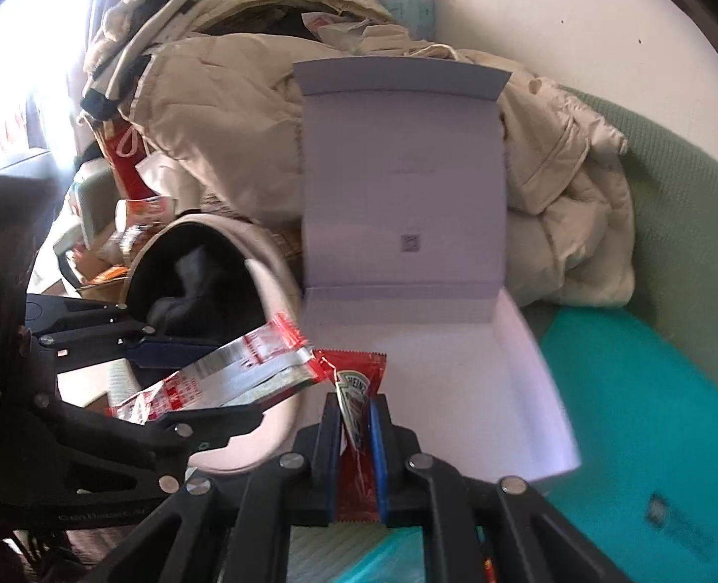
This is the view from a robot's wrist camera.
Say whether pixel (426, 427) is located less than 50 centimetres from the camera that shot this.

Yes

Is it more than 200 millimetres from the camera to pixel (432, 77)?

Yes

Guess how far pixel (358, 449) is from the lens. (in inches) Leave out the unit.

3.9

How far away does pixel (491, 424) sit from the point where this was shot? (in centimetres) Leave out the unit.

23.5

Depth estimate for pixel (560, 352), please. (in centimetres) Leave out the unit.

29.6

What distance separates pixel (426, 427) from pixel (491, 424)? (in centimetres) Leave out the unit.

6.1

